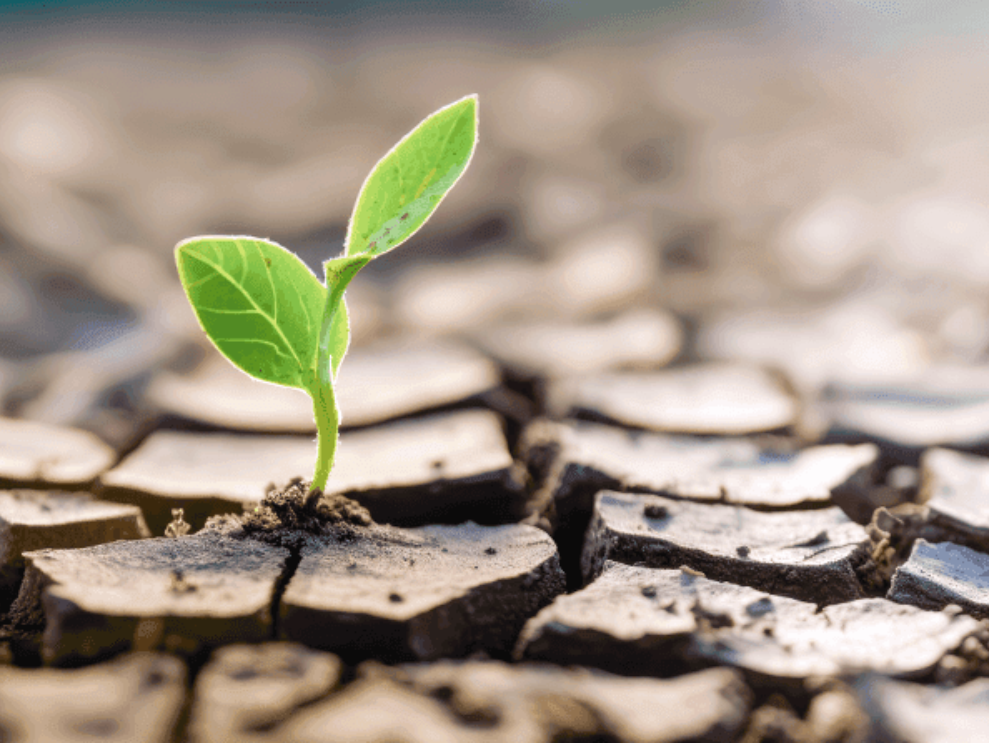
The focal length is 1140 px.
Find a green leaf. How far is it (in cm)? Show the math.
Position in the image: (258, 307)
Endpoints: (188, 239), (335, 367)
Span in pixels = √((335 − 188)² + (367 − 239)²) = 195 px
Real span ≈ 3.0 cm
Distance = focal length × real span / span in pixels = 1140 × 3.0 / 195 = 17.5 cm
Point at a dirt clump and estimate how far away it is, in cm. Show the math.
Position in the image: (298, 515)
Endpoints: (205, 525), (368, 512)
Span in pixels = √((368 − 205)² + (525 − 512)²) = 164 px
Real span ≈ 2.7 cm
Distance = focal length × real span / span in pixels = 1140 × 2.7 / 164 = 18.8 cm
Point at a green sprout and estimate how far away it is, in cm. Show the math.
Position in the image: (295, 299)
Endpoints: (235, 365), (475, 99)
Span in pixels = √((475 − 235)² + (365 − 99)²) = 358 px
Real span ≈ 5.6 cm
Distance = focal length × real span / span in pixels = 1140 × 5.6 / 358 = 17.8 cm
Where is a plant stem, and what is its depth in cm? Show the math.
Position in the image: (325, 392)
Endpoints: (322, 488), (330, 287)
Span in pixels = √((330 − 322)² + (488 − 287)²) = 201 px
Real span ≈ 3.3 cm
Distance = focal length × real span / span in pixels = 1140 × 3.3 / 201 = 18.7 cm
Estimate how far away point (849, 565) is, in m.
0.193
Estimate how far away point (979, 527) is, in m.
0.209
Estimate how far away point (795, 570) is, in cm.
19.1
